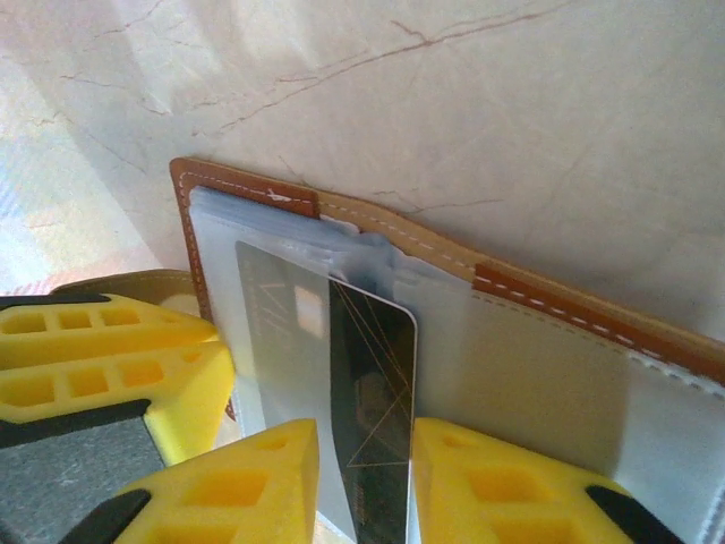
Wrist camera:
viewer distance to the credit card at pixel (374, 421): 0.102 m.
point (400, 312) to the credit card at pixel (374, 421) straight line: 0.030 m.
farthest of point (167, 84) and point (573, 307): Point (167, 84).
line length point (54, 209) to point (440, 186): 0.224 m.
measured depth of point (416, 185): 0.085 m.
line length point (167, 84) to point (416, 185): 0.083 m.
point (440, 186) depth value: 0.082 m.
